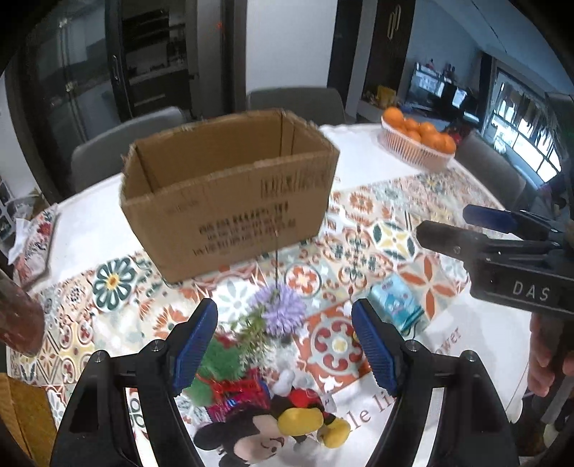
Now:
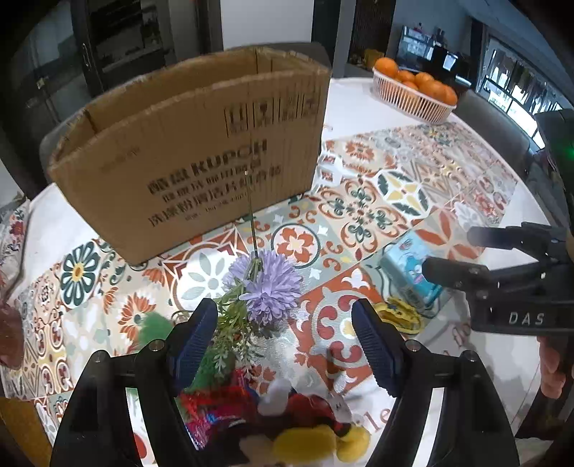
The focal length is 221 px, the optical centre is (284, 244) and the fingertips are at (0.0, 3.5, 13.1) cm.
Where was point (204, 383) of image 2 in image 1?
[230, 375]
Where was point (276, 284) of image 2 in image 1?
[288, 307]
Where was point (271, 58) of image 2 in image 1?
[294, 123]
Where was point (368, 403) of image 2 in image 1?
[351, 403]
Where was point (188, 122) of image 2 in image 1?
[236, 188]
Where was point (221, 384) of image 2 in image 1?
[242, 378]
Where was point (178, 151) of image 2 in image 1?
[225, 206]
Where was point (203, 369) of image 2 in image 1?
[229, 364]
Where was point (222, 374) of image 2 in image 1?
[244, 370]
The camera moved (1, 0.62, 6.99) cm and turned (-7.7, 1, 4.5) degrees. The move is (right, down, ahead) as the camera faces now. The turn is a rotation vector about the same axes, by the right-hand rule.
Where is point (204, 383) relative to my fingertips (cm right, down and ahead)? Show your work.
Match in image 1: (230, 375)
Lens distortion: large, but it mostly cancels out here
Corrected for the turn = (230, 375) rotated by (7.7, -1, -4.5) degrees = (238, 342)
Shift in y = 342 - 383 = -41 px
Pixels from centre = 342 - 244 = 98 px
Depth = (focal length · move down - pixels from centre · move ahead) / shift = (221 · 0.62 - 98 · 6.99) / (-41) = (137.02 - 685.02) / (-41) = -548 / (-41) = 13.4 cm
Right of the camera ≈ -6.0 cm
Down from the camera ≈ 10.4 cm
From the fingertips = (right, down, depth) - fingertips = (-6.0, 10.4, 13.4) - (0.0, 3.5, 13.1) = (-6.0, 6.9, 0.3) cm
Between the fingers? no
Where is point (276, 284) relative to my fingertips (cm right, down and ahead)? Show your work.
Match in image 1: (288, 307)
Lens distortion: small
Corrected for the turn = (288, 307) rotated by (7.7, -1, -4.5) degrees = (288, 276)
Shift in x = 288 - 276 = 12 px
Pixels from centre = 288 - 284 = 4 px
Depth = (focal length · move right - pixels from centre · move ahead) / shift = (221 · 1 - 4 · 6.99) / 12 = (221 - 27.96) / 12 = 193.04 / 12 = 16.1 cm
Right of the camera = (x - centre x) · depth / focal length = (276 - 284) · 16.1 / 221 = -0.6 cm
Down from the camera = (y - centre y) · depth / focal length = (284 - 244) · 16.1 / 221 = 2.9 cm
From the fingertips = (right, down, depth) - fingertips = (-0.6, 2.9, 16.1) - (0.0, 3.5, 13.1) = (-0.6, -0.6, 3.0) cm
Between the fingers? no
